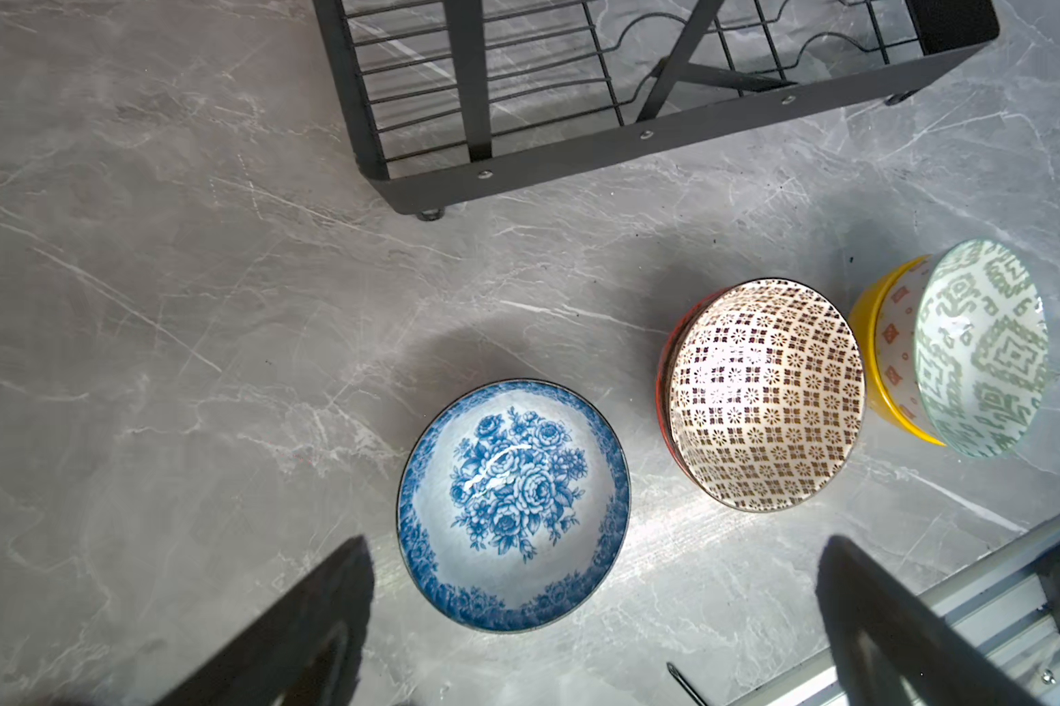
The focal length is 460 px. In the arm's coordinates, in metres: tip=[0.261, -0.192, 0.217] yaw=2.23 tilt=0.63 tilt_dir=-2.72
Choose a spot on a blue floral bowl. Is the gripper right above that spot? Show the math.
Blue floral bowl: at (512, 499)
Where the gripper would land: (539, 438)
Gap right in the image ≈ -0.016 m
Gap up in the image ≈ -0.035 m
Image right, in the arm's axes = (cos(yaw), sin(yaw)) = (cos(2.23), sin(2.23)) = (-0.612, 0.790)
Image up, in the arm's axes = (-sin(yaw), cos(yaw)) = (-0.790, -0.612)
Move = gap right × image right + gap up × image up = -0.016 × (-0.612, 0.790) + (-0.035) × (-0.790, -0.612) = (0.037, 0.009) m
Target = tip + move = (0.261, -0.192) + (0.037, 0.009) = (0.298, -0.183) m
Length of the move = √(0.037² + 0.009²) = 0.038 m
Lined up (within 0.02 m)? 0.038 ≥ 0.02, so no
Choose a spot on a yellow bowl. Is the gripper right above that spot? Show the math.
Yellow bowl: at (871, 297)
Where the gripper would land: (539, 438)
Gap right in the image ≈ 0.209 m
Gap up in the image ≈ 0.081 m
Image right, in the arm's axes = (cos(yaw), sin(yaw)) = (cos(2.23), sin(2.23)) = (-0.612, 0.790)
Image up, in the arm's axes = (-sin(yaw), cos(yaw)) = (-0.790, -0.612)
Move = gap right × image right + gap up × image up = 0.209 × (-0.612, 0.790) + 0.081 × (-0.790, -0.612) = (-0.192, 0.116) m
Target = tip + move = (0.261, -0.192) + (-0.192, 0.116) = (0.069, -0.076) m
Length of the move = √((-0.192)² + 0.116²) = 0.224 m
Lined up (within 0.02 m)? 0.224 ≥ 0.02, so no
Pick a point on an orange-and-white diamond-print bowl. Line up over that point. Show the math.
Orange-and-white diamond-print bowl: at (767, 380)
Where the gripper would land: (539, 438)
Gap right in the image ≈ 0.147 m
Gap up in the image ≈ 0.031 m
Image right, in the arm's axes = (cos(yaw), sin(yaw)) = (cos(2.23), sin(2.23)) = (-0.612, 0.790)
Image up, in the arm's axes = (-sin(yaw), cos(yaw)) = (-0.790, -0.612)
Move = gap right × image right + gap up × image up = 0.147 × (-0.612, 0.790) + 0.031 × (-0.790, -0.612) = (-0.114, 0.097) m
Target = tip + move = (0.261, -0.192) + (-0.114, 0.097) = (0.147, -0.095) m
Length of the move = √((-0.114)² + 0.097²) = 0.150 m
Already lined up (within 0.02 m)? 0.150 ≥ 0.02, so no
